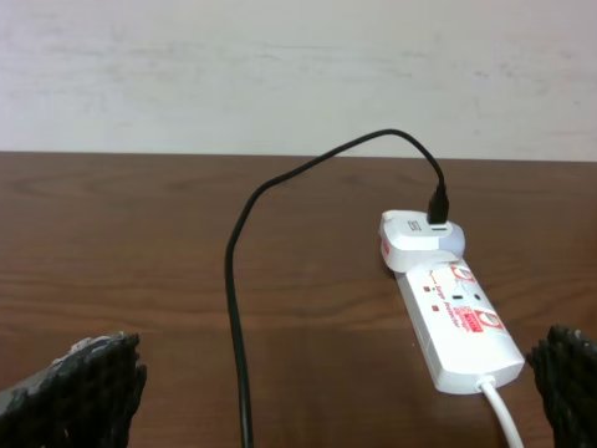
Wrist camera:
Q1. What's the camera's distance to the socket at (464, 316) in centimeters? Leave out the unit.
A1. 29.7

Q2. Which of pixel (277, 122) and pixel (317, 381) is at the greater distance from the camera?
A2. pixel (277, 122)

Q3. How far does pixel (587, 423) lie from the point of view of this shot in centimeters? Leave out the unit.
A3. 7.7

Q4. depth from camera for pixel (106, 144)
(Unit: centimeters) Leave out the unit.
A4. 59.8

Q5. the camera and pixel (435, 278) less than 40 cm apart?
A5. Yep

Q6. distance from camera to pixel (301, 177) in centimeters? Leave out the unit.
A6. 55.1

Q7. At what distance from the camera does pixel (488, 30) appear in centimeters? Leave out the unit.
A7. 52.4

